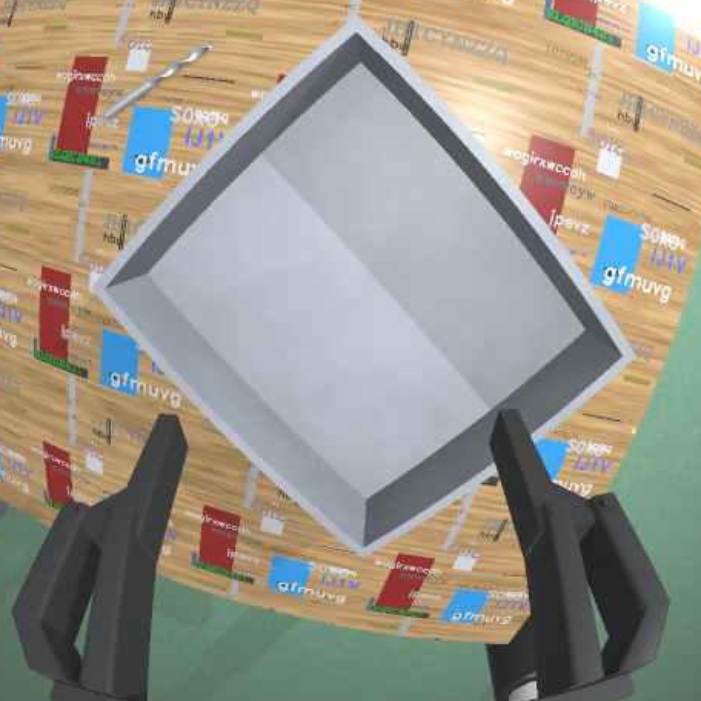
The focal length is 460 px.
In gripper-forward terms, how far away is the bin at (362, 295) from the tips (m)? Roughly is fine. Answer: ~0.14 m
What's the camera's distance to the drill bit at (154, 82) (m)? Roughly is fine. Answer: ~0.25 m
left/right distance from the fingertips to the drill bit at (154, 82)
Answer in m. Roughly is fine. Answer: left by 0.11 m
Need to know: does aligning with the bin at (362, 295) require a leftward move of the jaws? Answer: nope
Estimate the gripper-frame move that brings the fingertips to the spot at (345, 68). Answer in m. Roughly is fine. Answer: right by 0.01 m, up by 0.09 m and forward by 0.17 m
Along the gripper's pointing direction, would the spot at (180, 532) lie beyond a 0.047 m advance? Answer: yep
